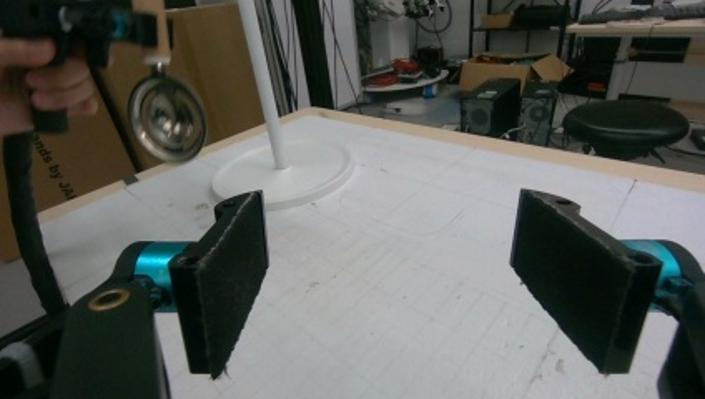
closer to camera: the surface at (251,100) or the surface at (373,32)?
Answer: the surface at (251,100)
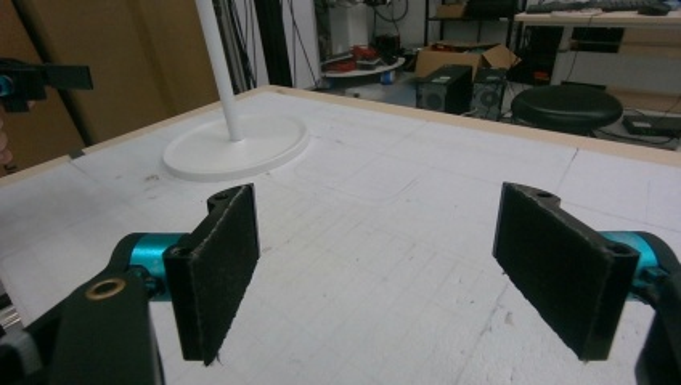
closer to camera: the surface at (153,137) or the surface at (474,138)?
Answer: the surface at (474,138)
